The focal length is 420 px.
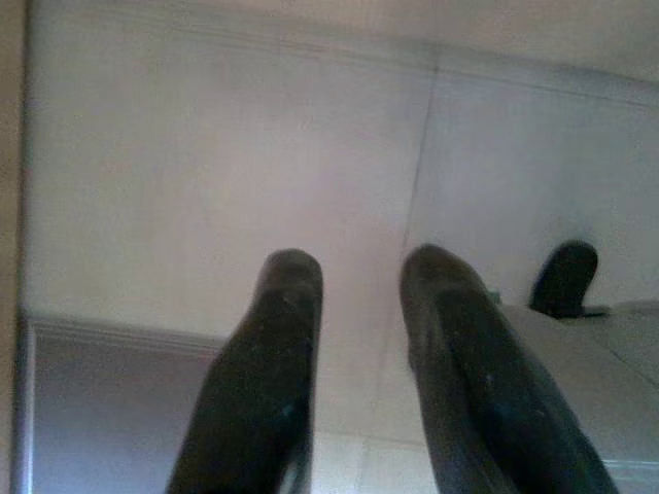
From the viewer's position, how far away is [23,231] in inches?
24.39

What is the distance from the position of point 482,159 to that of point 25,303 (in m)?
0.728

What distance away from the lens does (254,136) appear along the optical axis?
599 millimetres

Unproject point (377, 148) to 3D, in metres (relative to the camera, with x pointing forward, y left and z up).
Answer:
(0.597, -0.065, 0.142)

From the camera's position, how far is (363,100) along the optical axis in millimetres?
586

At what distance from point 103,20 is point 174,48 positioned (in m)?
0.109

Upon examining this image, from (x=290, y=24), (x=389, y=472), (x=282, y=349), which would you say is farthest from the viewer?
(x=389, y=472)

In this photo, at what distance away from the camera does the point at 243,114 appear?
59.4 cm

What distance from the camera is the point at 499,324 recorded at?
67 millimetres

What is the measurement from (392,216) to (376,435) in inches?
14.02

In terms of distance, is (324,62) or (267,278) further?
(324,62)

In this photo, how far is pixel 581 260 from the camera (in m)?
0.593

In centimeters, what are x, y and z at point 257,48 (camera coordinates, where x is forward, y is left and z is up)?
(57.8, 10.6, 28.0)

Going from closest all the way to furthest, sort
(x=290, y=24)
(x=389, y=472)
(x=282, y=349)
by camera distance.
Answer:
(x=282, y=349) → (x=290, y=24) → (x=389, y=472)

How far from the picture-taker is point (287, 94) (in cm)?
58.7

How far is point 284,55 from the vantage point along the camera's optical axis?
0.578m

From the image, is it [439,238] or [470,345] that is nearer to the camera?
[470,345]

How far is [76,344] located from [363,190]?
0.520 m

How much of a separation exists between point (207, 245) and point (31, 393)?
383 millimetres

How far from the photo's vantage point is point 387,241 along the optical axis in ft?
2.023

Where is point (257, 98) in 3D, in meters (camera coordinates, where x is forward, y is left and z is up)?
(0.589, 0.108, 0.213)

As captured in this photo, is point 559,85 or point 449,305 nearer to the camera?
point 449,305

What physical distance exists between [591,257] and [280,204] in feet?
1.518
